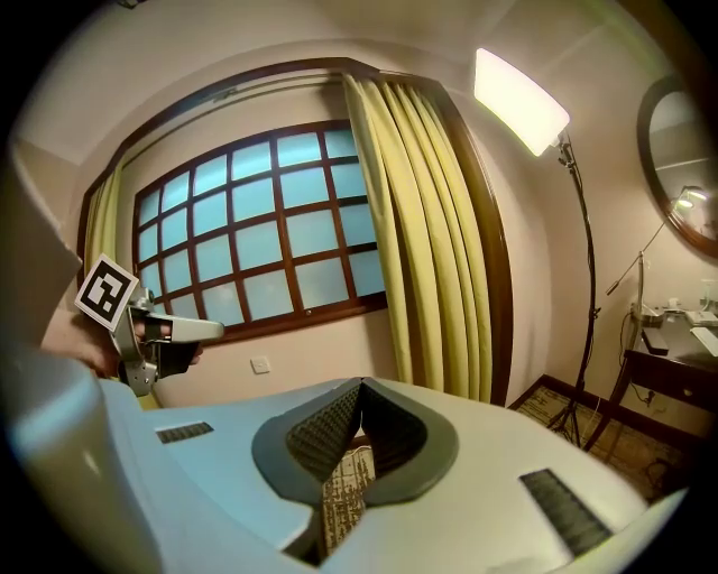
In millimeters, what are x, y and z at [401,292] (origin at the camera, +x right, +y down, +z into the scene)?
(171, 2, 711)

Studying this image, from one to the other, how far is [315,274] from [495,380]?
1.143 meters

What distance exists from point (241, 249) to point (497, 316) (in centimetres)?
133.1

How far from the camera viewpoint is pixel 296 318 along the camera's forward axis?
0.790m

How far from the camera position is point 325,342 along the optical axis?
819 mm

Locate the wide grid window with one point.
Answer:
(259,223)

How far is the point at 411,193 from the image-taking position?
0.664 metres

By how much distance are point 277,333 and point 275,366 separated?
0.179 m

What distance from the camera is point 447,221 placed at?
685 millimetres

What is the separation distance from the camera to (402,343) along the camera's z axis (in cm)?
74.4

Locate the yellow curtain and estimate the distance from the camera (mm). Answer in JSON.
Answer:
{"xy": [432, 223], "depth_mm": 682}

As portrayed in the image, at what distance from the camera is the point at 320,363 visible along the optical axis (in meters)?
0.819

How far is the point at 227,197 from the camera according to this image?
702 millimetres

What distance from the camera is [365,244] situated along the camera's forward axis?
0.835m

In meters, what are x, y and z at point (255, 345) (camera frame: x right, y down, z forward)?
(-0.537, 0.275, 0.757)

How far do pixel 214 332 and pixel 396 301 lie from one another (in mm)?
639
